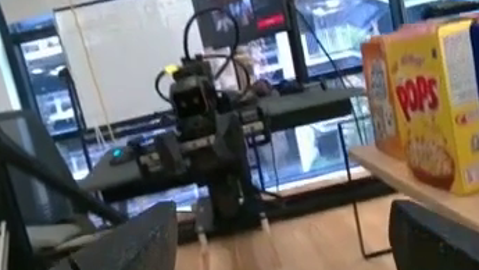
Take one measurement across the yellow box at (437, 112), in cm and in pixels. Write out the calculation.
Physical size ≈ 12.5 cm
Edge pixels: (427, 23), (446, 190)
Size in the image = sqrt((446 - 427)^2 + (190 - 23)^2) = 168 px
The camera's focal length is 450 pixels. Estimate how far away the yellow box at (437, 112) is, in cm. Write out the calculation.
Depth = focal length * physical size / size in the image = 450 * 12.5 / 168 = 33.5 cm
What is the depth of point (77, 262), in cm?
7.4
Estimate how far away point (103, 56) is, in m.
3.453
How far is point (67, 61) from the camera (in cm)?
346.4
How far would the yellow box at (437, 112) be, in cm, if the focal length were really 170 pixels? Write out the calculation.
Depth = focal length * physical size / size in the image = 170 * 12.5 / 168 = 12.6 cm
